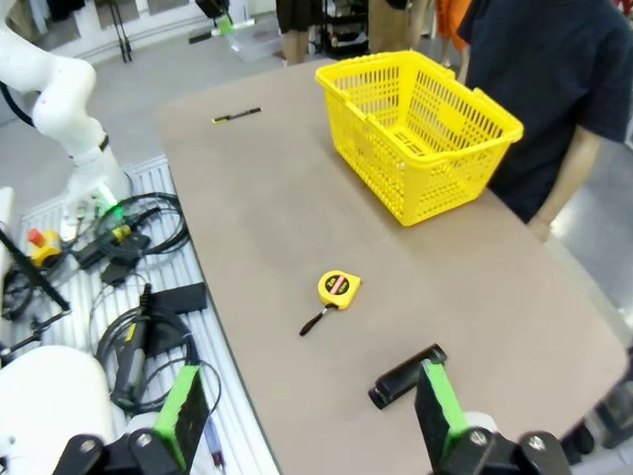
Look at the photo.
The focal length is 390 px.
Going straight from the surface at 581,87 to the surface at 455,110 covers 27.2 centimetres.
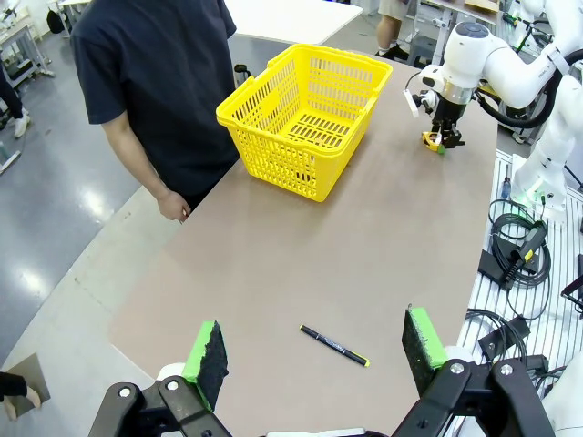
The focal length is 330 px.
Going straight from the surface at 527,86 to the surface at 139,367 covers 90.3 centimetres.
